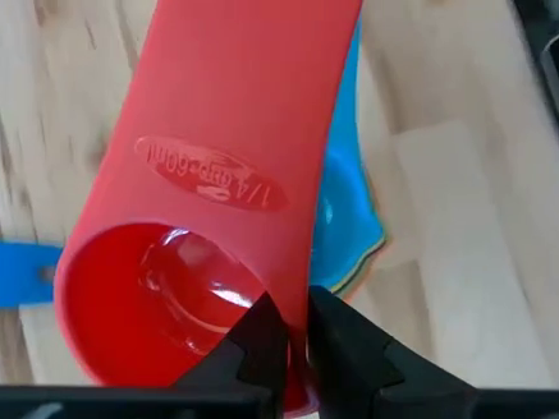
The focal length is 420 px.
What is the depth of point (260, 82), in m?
0.080
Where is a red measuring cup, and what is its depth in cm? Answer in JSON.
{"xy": [250, 55], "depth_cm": 7.9}
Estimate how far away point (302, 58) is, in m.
0.080
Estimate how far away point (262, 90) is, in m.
0.080
